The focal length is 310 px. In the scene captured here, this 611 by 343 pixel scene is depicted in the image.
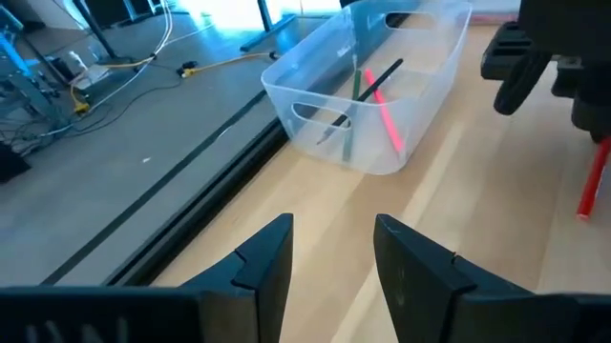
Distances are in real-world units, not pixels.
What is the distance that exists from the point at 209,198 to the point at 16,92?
3.102m

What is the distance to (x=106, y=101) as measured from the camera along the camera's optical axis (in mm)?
2674

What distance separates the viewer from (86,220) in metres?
1.662

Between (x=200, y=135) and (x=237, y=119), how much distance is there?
0.259 m

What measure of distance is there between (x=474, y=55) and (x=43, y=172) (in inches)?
103.84

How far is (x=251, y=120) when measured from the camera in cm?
203.3

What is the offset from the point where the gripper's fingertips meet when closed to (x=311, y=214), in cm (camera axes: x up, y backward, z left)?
(-1.6, -15.9, 0.7)

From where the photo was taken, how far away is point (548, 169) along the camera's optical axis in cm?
25.2

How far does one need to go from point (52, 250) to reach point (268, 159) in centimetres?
180.2

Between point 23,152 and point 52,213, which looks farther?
point 23,152

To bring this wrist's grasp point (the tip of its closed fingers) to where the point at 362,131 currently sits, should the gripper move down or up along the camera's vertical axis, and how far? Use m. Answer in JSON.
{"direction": "up", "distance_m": 0.054}

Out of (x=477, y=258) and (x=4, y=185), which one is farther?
(x=4, y=185)

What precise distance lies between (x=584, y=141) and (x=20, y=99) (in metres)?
3.357

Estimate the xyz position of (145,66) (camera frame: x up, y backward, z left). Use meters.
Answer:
(1.071, -3.027, 1.606)

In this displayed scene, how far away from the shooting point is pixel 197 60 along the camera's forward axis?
9.487ft

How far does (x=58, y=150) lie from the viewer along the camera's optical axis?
2.262 metres

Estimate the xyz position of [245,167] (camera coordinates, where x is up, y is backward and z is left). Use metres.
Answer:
(0.007, -0.307, 0.062)

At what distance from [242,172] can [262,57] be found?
2.599 metres

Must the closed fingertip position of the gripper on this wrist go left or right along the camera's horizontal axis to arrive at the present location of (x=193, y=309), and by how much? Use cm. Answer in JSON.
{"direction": "left", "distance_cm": 2.3}

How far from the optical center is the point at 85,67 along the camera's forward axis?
281.6 cm

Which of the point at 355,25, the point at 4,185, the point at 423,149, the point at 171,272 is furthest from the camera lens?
the point at 4,185

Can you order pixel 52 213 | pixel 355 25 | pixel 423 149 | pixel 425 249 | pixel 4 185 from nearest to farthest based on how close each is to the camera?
pixel 425 249 < pixel 423 149 < pixel 355 25 < pixel 52 213 < pixel 4 185

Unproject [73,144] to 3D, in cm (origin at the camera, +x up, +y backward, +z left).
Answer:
(22.4, -227.3, 174.1)

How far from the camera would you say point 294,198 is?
286mm

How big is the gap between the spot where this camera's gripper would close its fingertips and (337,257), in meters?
0.134

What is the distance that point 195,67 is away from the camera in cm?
277.9

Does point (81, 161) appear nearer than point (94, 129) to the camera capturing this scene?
Yes
